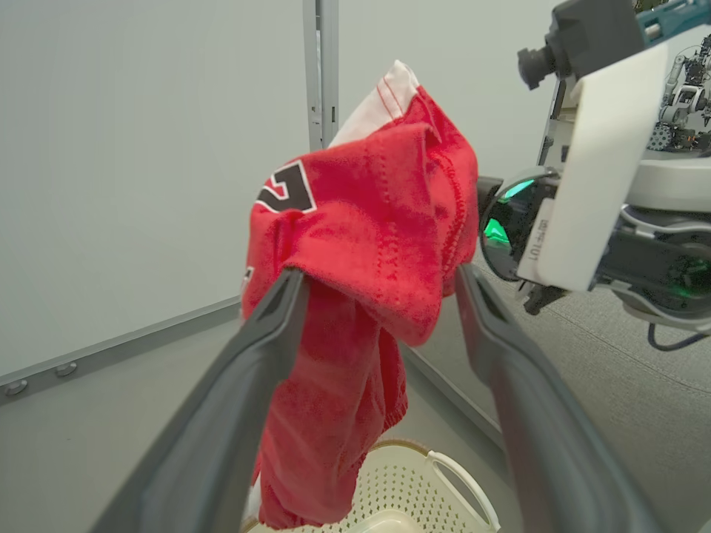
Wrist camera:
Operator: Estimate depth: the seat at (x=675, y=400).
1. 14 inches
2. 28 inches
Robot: 1. 14 inches
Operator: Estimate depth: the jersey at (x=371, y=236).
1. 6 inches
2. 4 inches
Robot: 2. 4 inches
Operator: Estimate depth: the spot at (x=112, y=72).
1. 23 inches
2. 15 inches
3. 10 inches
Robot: 1. 23 inches
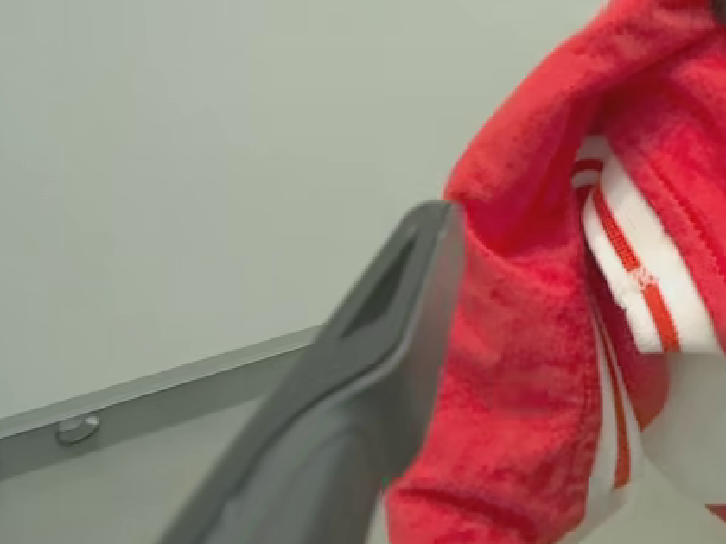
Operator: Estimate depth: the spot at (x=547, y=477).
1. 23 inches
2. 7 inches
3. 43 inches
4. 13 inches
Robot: 2. 7 inches
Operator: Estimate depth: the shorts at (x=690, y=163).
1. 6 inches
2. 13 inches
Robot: 1. 6 inches
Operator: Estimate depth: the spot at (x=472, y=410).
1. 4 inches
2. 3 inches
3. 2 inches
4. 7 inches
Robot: 4. 7 inches
